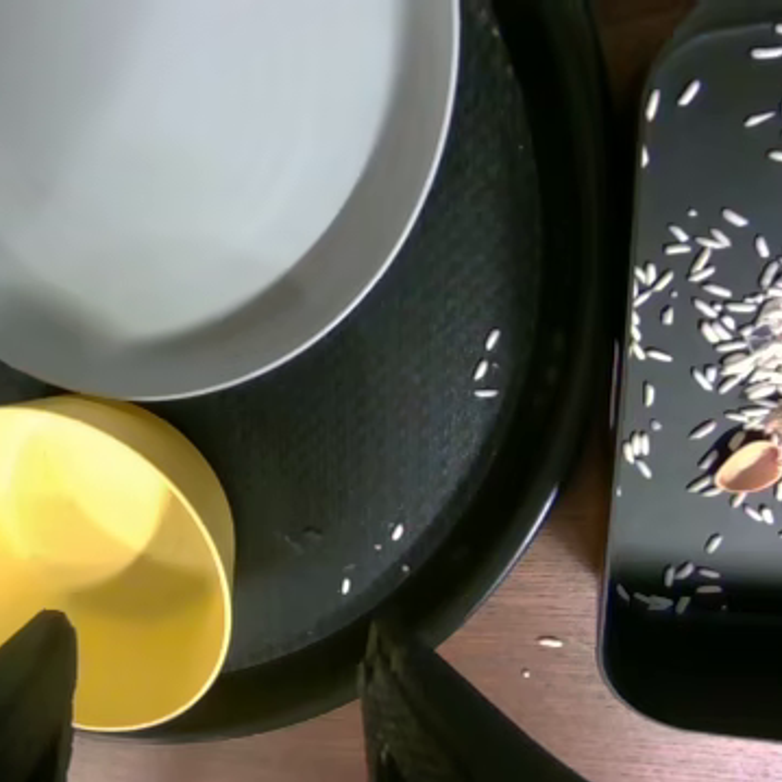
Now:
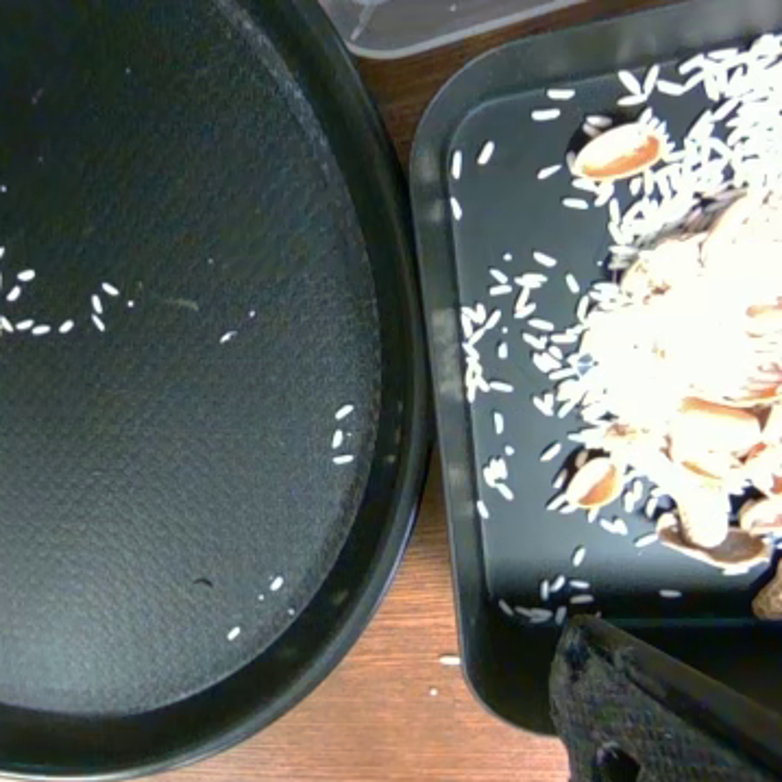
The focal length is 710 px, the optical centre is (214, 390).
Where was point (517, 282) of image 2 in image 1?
[699, 241]
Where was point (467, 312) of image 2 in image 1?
[636, 272]
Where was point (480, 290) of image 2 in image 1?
[654, 249]
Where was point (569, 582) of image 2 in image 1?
[698, 571]
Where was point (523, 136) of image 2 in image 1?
[737, 76]
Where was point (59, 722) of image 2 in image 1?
hidden
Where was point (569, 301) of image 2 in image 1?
[755, 267]
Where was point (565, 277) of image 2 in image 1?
[755, 240]
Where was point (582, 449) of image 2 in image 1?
[740, 430]
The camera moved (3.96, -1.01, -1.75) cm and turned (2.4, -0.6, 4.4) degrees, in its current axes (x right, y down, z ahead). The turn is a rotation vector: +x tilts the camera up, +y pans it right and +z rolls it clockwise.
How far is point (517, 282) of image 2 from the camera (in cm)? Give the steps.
Match in image 1: (699, 241)
Lens distortion: small
With the camera's turn undone = (699, 241) rotated by (-2.4, 0.6, -4.4) degrees = (694, 234)
Parallax in x = 694 - 517 = 177 px
Pixels from centre = 694 - 214 = 480 px
Depth = (focal length * move right - pixels from centre * move ahead) / parallax = (710 * 3.96 - 480 * (-1.75)) / 177 = (2811.6 - (-840)) / 177 = 3651.6 / 177 = 20.6 cm
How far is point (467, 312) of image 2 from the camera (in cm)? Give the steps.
Match in image 1: (636, 272)
Lens distortion: small
With the camera's turn undone = (636, 272) rotated by (-2.4, 0.6, -4.4) degrees = (634, 270)
Parallax in x = 634 - 467 = 167 px
Pixels from centre = 634 - 214 = 420 px
Depth = (focal length * move right - pixels from centre * move ahead) / parallax = (710 * 3.96 - 420 * (-1.75)) / 167 = (2811.6 - (-735)) / 167 = 3546.6 / 167 = 21.2 cm
